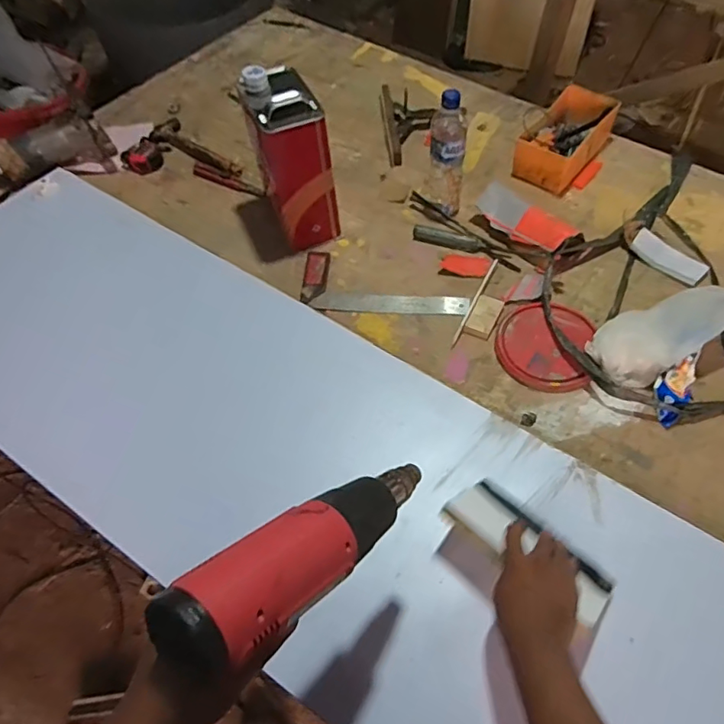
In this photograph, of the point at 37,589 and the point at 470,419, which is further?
the point at 37,589

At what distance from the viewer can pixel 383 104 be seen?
4.438ft

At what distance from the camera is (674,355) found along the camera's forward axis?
0.81m

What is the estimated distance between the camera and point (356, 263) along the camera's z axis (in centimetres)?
104.2

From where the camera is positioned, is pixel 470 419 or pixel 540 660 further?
pixel 470 419

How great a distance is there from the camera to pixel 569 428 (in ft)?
2.64

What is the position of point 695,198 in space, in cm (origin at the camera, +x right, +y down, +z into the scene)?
(70.4, -34.3, 110.7)

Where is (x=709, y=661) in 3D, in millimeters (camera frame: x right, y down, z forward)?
(415, 357, 569)

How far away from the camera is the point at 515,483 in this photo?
734 mm

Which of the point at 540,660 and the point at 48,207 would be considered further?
the point at 48,207

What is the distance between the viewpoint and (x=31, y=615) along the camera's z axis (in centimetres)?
157.9

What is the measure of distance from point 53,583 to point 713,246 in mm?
1936

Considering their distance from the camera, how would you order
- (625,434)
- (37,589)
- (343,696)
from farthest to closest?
(37,589)
(625,434)
(343,696)

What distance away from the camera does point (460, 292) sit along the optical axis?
99.3 centimetres

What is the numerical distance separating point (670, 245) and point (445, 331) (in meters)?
0.49

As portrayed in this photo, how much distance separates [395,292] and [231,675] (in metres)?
0.74

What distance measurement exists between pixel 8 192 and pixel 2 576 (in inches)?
43.99

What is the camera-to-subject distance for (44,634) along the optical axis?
1.56 metres

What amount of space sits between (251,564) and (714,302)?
812mm

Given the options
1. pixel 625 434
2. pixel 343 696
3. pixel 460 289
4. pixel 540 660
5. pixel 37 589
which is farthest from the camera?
pixel 37 589

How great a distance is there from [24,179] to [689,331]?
4.464 ft

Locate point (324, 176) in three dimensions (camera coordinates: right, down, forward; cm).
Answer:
(-6.2, -32.2, 99.4)

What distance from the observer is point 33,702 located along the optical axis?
1472mm
